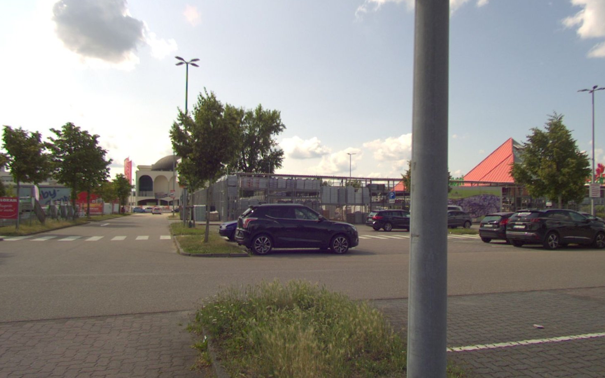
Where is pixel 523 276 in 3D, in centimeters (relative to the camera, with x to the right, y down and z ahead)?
(504, 194, 949)

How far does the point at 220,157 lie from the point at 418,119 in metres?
12.9

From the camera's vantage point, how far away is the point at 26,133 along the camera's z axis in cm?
2105

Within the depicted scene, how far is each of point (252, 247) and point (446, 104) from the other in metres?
11.0

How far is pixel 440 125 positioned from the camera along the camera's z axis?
2330 millimetres

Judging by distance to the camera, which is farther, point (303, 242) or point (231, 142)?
point (231, 142)

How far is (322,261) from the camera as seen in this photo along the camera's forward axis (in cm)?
1150

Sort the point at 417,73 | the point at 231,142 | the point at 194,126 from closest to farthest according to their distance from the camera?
the point at 417,73 < the point at 194,126 < the point at 231,142

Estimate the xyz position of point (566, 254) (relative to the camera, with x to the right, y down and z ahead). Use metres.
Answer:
(9.55, 2.31, 15.08)

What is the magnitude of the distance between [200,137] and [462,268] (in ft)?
30.3

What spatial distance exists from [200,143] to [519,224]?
13.0 meters

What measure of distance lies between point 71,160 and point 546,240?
3165cm

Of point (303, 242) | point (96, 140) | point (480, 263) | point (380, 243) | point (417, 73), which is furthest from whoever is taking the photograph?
point (96, 140)

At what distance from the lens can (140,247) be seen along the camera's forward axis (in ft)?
49.3

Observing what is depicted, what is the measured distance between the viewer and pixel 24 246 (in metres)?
14.4

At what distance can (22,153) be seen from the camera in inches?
794

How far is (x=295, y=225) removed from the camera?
12958 millimetres

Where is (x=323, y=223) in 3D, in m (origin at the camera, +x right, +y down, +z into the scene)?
(0.67, 1.11, 13.32)

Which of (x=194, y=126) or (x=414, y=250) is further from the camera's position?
(x=414, y=250)

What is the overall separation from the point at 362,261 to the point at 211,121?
7.49 meters

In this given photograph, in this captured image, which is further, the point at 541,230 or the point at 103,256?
the point at 541,230

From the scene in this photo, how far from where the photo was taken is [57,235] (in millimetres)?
20865

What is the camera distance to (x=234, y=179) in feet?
143
